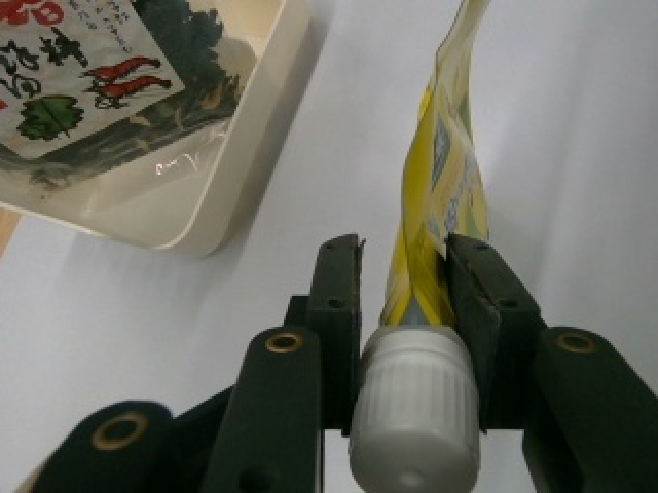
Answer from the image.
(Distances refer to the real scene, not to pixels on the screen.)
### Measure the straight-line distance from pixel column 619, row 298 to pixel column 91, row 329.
About 0.344 m.

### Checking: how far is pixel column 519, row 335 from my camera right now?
About 0.073 m.

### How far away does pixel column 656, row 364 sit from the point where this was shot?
About 0.223 m.

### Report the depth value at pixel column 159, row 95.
About 0.266 m.

